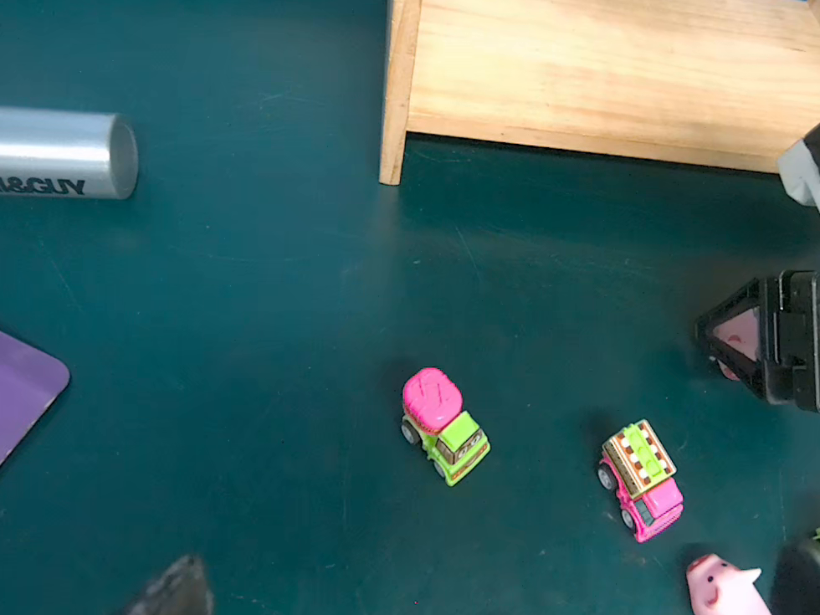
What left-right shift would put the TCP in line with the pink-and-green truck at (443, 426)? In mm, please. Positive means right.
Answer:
-18
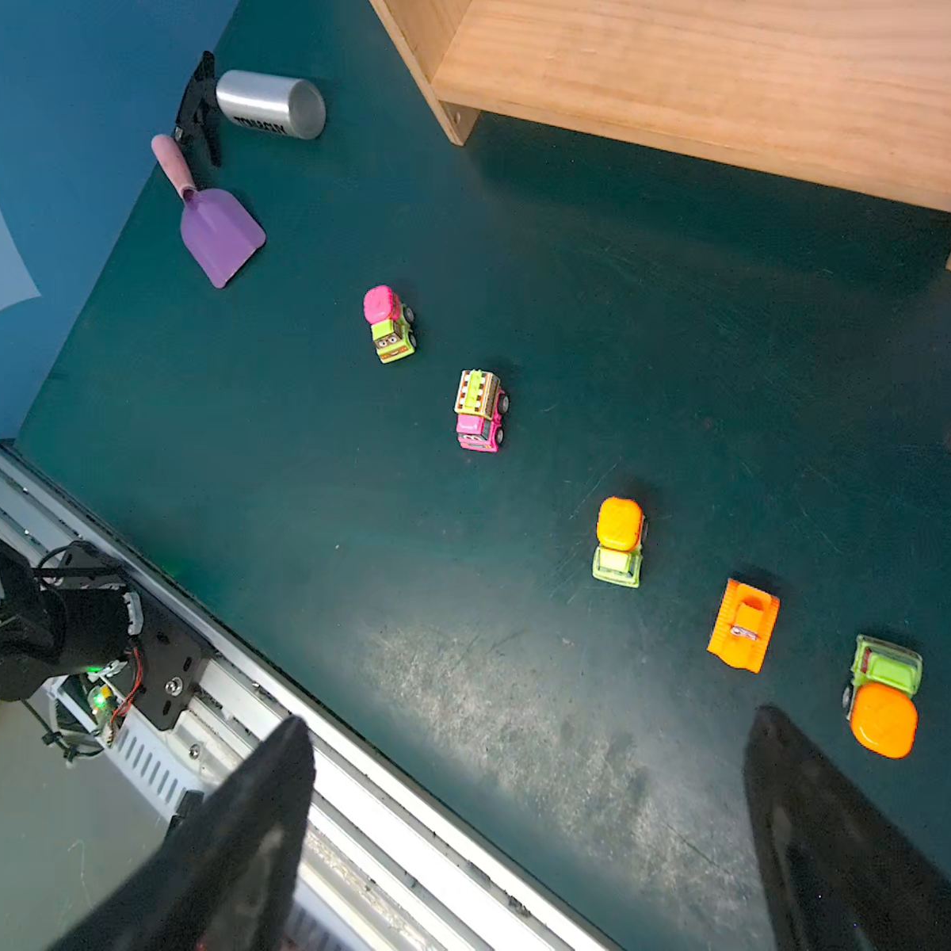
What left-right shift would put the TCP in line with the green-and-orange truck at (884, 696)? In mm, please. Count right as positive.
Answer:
185
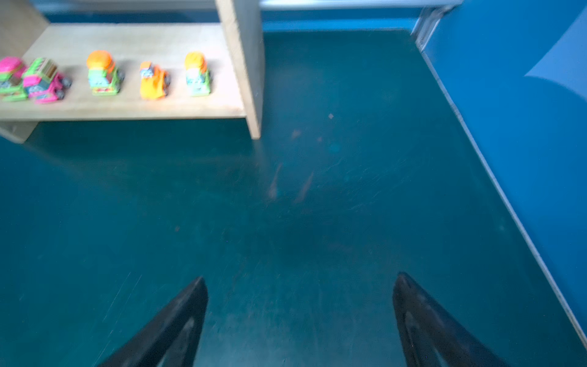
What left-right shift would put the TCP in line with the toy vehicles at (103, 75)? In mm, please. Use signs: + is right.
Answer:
-263
